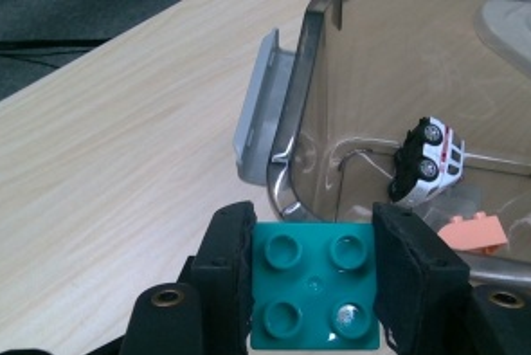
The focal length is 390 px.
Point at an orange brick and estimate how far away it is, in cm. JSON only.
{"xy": [474, 233], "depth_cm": 25.2}
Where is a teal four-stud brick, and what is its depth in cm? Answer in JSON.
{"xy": [314, 287], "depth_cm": 10.4}
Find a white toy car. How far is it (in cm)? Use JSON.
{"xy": [429, 157], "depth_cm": 26.0}
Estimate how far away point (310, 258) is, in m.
0.106
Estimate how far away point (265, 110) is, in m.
0.197
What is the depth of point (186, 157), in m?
0.325
